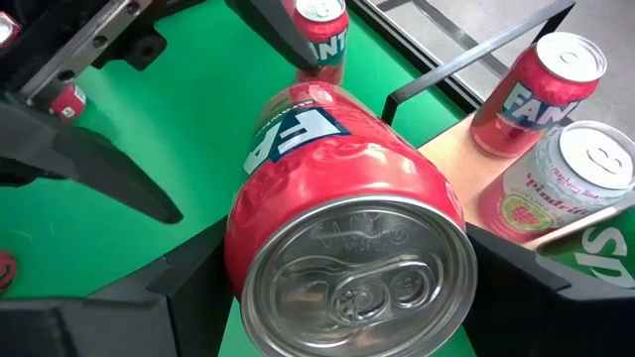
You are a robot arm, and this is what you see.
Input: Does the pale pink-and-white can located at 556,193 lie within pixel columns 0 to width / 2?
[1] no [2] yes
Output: 1
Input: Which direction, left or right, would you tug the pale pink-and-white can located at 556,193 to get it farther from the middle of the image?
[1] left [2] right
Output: 2
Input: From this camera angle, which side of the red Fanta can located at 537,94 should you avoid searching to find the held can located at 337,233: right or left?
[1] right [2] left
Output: 1
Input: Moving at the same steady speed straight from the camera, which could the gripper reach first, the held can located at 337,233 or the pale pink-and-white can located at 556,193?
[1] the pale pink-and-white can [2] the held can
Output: 2
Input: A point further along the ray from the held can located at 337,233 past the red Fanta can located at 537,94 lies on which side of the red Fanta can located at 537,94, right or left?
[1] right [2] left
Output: 1
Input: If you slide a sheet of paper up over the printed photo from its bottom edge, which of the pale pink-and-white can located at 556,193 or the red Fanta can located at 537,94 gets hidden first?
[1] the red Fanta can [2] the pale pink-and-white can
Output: 2
